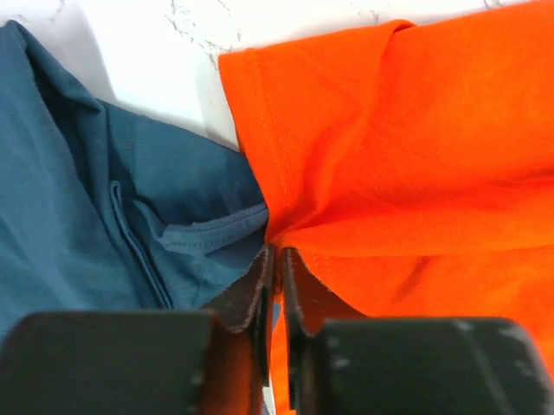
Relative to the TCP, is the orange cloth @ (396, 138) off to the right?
Yes.

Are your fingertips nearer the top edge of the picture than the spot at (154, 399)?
Yes.

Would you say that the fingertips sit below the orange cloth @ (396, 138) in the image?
Yes.

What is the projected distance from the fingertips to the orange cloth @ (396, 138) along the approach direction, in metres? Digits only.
0.044

